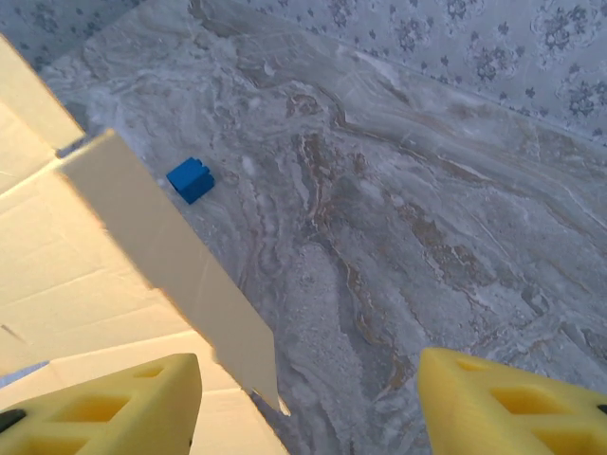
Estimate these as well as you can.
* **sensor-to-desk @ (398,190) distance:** 426 millimeters
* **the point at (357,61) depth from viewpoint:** 542 millimeters
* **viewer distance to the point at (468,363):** 81 millimeters
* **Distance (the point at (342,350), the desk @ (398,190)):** 191 millimeters
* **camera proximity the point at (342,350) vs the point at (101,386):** the point at (101,386)
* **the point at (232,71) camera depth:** 561 millimeters
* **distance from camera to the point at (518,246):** 377 millimeters
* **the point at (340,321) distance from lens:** 359 millimeters
